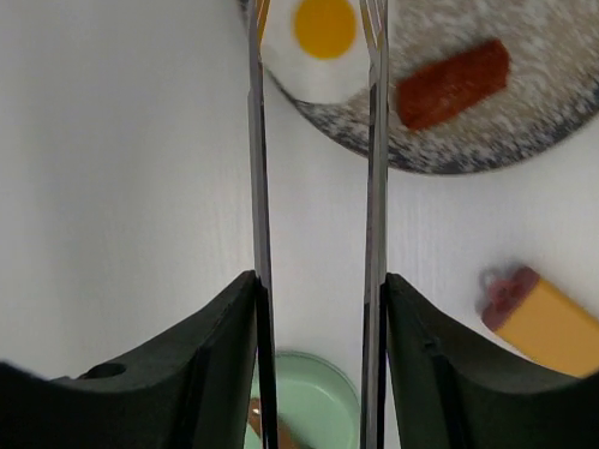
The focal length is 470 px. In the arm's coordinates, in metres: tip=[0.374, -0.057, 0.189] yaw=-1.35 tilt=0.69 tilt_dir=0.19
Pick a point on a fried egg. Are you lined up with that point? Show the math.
Fried egg: pixel (313, 46)
Where the gripper would land if lowered straight down: (322, 209)
Offset right in the picture ≈ -0.006 m
Offset up in the picture ≈ 0.103 m
Picture right, in the arm's axes = (cos(yaw), sin(yaw)) = (cos(-1.35), sin(-1.35)) = (0.219, -0.976)
Picture up, in the arm's axes = (-sin(yaw), cos(yaw)) = (0.976, 0.219)
Move = offset right × picture right + offset up × picture up = -0.006 × (0.219, -0.976) + 0.103 × (0.976, 0.219) = (0.099, 0.028) m
New position = tip + move = (0.374, -0.057) + (0.099, 0.028) = (0.473, -0.029) m
Length of the move = √(0.099² + 0.028²) = 0.103 m
Lined up (within 0.02 m)? 0.103 ≥ 0.02, so no
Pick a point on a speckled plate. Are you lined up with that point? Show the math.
Speckled plate: pixel (577, 4)
Where the gripper would land if lowered straight down: (322, 209)
Offset right in the picture ≈ 0.159 m
Offset up in the picture ≈ 0.132 m
Picture right, in the arm's axes = (cos(yaw), sin(yaw)) = (cos(-1.35), sin(-1.35)) = (0.219, -0.976)
Picture up, in the arm's axes = (-sin(yaw), cos(yaw)) = (0.976, 0.219)
Move = offset right × picture right + offset up × picture up = 0.159 × (0.219, -0.976) + 0.132 × (0.976, 0.219) = (0.164, -0.126) m
New position = tip + move = (0.374, -0.057) + (0.164, -0.126) = (0.538, -0.183) m
Length of the move = √(0.164² + (-0.126)²) = 0.207 m
Lined up (within 0.02 m)? 0.207 ≥ 0.02, so no
